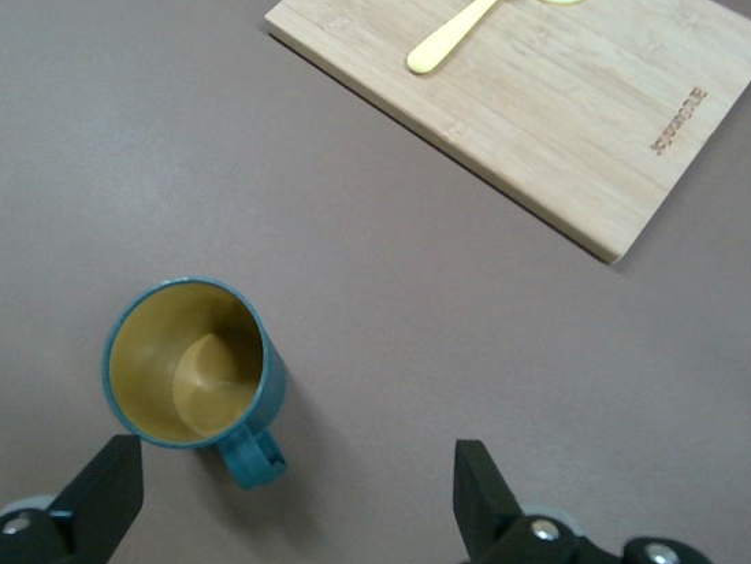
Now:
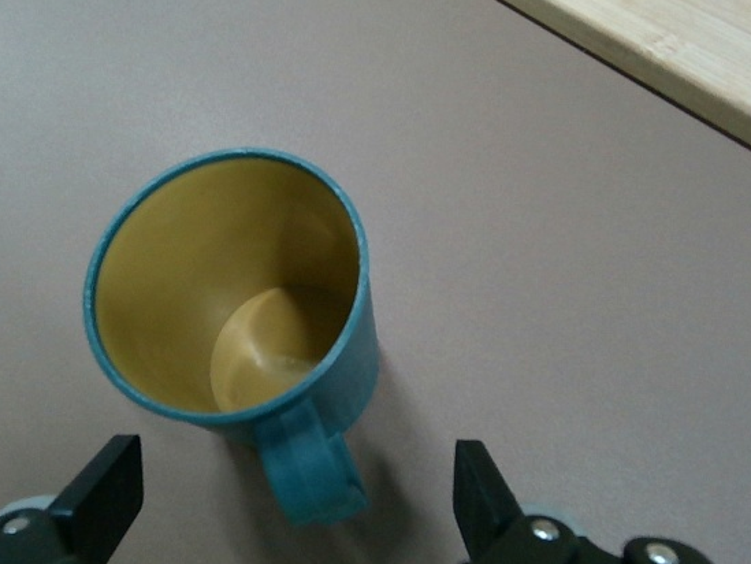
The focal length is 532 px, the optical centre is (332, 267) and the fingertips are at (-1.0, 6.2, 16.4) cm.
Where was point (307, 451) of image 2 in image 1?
[248, 451]
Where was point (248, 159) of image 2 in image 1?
[185, 283]
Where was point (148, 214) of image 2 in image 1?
[127, 324]
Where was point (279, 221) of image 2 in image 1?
[207, 302]
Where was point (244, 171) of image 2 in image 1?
[183, 289]
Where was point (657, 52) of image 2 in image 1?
[450, 136]
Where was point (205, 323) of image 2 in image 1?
[166, 369]
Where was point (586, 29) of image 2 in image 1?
[404, 116]
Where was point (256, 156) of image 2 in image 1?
[190, 282]
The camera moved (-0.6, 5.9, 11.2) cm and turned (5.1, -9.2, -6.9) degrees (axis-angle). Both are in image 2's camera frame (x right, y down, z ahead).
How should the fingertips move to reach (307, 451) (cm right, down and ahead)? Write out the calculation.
Same point in image 1: (248, 451)
Lens distortion: small
Corrected for the turn = (248, 451) rotated by (-5.1, 9.2, 6.9) degrees = (308, 496)
Parallax in y = 496 - 451 = 45 px
Pixels from centre = 496 - 267 = 229 px
Depth = (focal length × move down - pixels from centre × move ahead) / parallax = (532 × 5.9 - 229 × 11.2) / 45 = (3138.8 - 2564.8) / 45 = 574 / 45 = 12.8 cm
Right of the camera = (x - centre x) × depth / focal length = (307 - 332) × 12.8 / 532 = -0.6 cm
Down from the camera = (y - centre y) × depth / focal length = (451 - 267) × 12.8 / 532 = 4.4 cm
From the fingertips = (right, down, depth) - fingertips = (-0.6, 4.4, 12.8) - (-1.0, 6.2, 16.4) = (0.4, -1.8, -3.6) cm
Between the fingers? no
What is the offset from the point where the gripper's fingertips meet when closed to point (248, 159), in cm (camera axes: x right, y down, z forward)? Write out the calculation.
Same point in image 1: (185, 283)
Lens distortion: small
Corrected for the turn = (185, 283) rotated by (-5.1, 9.2, 6.9) degrees = (269, 317)
Parallax in y = 317 - 159 = 158 px
Pixels from centre = 317 - 267 = 50 px
Depth = (focal length × move down - pixels from centre × move ahead) / parallax = (532 × 5.9 - 50 × 11.2) / 158 = (3138.8 - 560) / 158 = 2578.8 / 158 = 16.3 cm
Right of the camera = (x - centre x) × depth / focal length = (248 - 332) × 16.3 / 532 = -2.6 cm
Down from the camera = (y - centre y) × depth / focal length = (159 - 267) × 16.3 / 532 = -3.3 cm
From the fingertips = (right, down, depth) - fingertips = (-2.6, -3.3, 16.3) - (-1.0, 6.2, 16.4) = (-1.6, -9.5, -0.1) cm
Between the fingers? no
